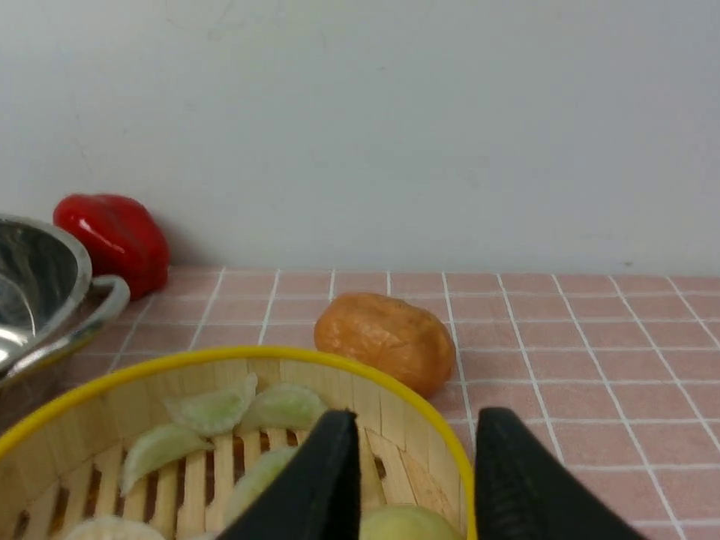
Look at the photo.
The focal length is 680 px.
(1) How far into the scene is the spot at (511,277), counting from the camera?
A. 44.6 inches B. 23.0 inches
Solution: B
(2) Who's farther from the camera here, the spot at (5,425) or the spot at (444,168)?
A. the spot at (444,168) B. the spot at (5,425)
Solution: A
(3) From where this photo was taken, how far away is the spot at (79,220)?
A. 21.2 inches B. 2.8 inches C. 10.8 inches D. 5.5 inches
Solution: A
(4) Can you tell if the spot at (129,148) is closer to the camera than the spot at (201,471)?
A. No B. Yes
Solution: A
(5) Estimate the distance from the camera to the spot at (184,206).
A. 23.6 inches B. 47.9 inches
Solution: A
